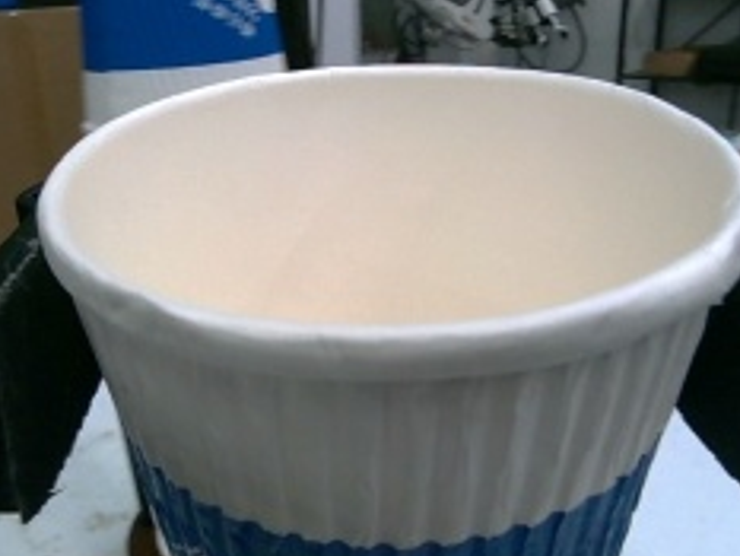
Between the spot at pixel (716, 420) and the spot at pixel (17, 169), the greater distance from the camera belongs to the spot at pixel (17, 169).
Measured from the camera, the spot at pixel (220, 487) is 6.3cm away.
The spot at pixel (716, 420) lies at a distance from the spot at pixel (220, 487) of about 6.2cm.
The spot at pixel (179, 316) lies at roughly 5.3cm from the camera.
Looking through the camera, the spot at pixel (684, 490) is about 36.3cm away.
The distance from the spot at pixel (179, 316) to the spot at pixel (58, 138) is 208.6cm.
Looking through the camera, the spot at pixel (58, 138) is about 190.0cm away.
